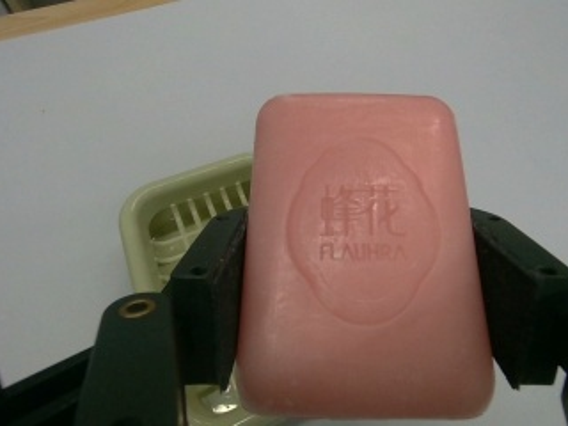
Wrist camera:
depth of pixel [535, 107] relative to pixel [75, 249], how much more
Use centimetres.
5.2
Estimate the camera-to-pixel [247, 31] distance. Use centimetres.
31.2
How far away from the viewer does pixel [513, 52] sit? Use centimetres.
29.8
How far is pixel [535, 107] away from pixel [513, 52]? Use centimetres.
6.3
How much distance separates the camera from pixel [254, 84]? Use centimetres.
27.9
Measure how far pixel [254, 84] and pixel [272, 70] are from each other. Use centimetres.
2.0
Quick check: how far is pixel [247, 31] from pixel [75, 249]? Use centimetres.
21.0
